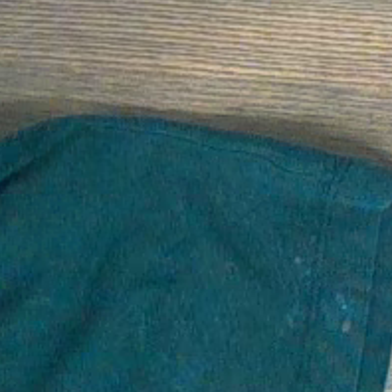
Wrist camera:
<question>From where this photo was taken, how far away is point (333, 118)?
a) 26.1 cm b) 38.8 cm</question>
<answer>a)</answer>
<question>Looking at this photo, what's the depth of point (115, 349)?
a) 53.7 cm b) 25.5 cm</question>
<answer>b)</answer>
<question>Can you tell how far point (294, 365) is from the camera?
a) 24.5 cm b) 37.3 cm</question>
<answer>a)</answer>
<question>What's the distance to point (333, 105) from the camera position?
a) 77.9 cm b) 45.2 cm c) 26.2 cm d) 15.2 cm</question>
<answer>c)</answer>
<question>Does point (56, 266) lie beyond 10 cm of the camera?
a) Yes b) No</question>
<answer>a)</answer>
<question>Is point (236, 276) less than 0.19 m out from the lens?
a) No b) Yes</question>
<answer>a)</answer>
